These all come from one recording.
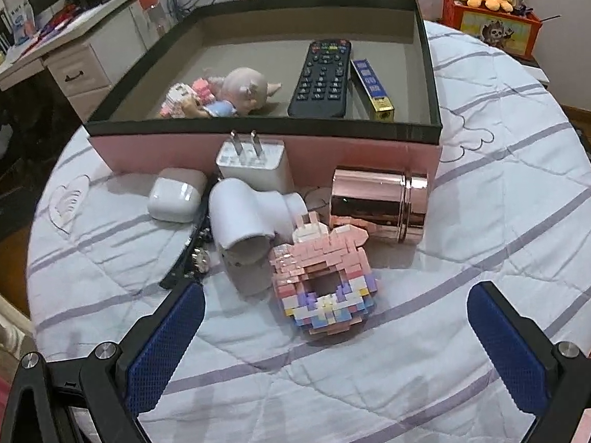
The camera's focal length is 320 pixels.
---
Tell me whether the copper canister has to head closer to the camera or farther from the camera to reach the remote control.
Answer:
farther
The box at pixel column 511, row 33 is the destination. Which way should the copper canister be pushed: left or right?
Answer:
right
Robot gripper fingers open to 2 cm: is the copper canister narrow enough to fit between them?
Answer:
No
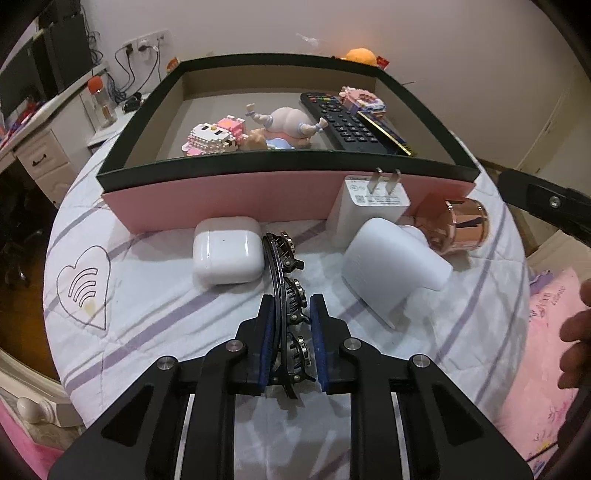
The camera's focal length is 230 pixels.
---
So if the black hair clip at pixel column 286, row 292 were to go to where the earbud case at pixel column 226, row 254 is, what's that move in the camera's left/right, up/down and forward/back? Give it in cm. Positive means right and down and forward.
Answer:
(-3.4, -2.0, 0.2)
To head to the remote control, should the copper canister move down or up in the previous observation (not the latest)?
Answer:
up
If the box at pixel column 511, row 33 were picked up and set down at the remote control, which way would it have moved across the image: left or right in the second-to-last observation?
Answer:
left
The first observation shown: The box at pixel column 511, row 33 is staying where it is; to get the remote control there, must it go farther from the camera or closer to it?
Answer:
farther
